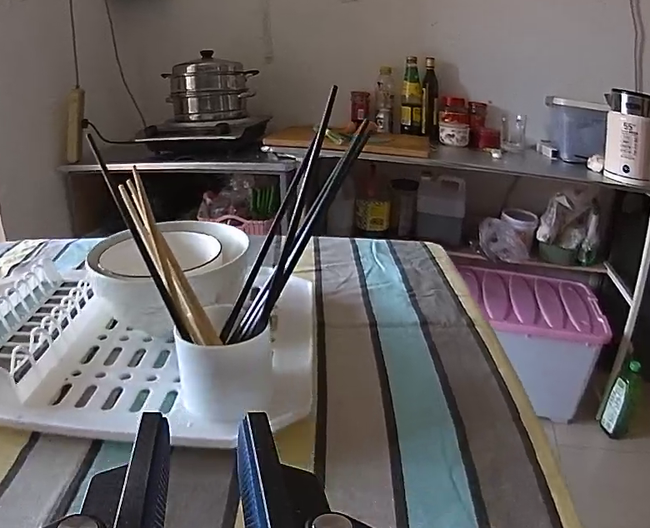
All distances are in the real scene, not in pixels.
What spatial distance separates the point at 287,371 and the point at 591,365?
4.038 feet

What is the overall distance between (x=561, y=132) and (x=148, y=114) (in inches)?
56.97

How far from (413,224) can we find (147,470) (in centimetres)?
162.5

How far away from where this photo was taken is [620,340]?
136.3cm

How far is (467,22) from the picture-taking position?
1529 millimetres

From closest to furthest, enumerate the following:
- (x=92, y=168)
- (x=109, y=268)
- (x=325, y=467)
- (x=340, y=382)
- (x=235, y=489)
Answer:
(x=235, y=489) → (x=325, y=467) → (x=340, y=382) → (x=109, y=268) → (x=92, y=168)

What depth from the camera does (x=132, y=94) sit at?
175.1 cm

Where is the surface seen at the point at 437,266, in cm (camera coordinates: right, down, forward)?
(14.7, 0.1, 65.4)

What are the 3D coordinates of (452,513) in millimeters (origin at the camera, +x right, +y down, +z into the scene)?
(86, 149, 284)

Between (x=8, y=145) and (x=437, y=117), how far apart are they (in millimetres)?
1310

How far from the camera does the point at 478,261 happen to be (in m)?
1.620

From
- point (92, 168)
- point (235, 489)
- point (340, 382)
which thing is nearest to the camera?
point (235, 489)

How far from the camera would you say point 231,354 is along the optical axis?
32.2 centimetres

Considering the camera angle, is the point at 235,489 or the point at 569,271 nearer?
the point at 235,489

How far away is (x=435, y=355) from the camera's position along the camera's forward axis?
45.4cm

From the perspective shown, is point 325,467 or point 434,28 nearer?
point 325,467

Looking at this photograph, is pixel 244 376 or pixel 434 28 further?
pixel 434 28

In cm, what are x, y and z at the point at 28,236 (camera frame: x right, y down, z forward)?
(-85.6, -9.4, 132.1)

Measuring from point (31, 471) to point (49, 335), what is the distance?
175 millimetres

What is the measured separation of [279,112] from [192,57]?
14.97 inches

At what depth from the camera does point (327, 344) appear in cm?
46.7

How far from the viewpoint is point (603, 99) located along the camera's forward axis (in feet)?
4.937

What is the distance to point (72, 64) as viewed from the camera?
1398 mm
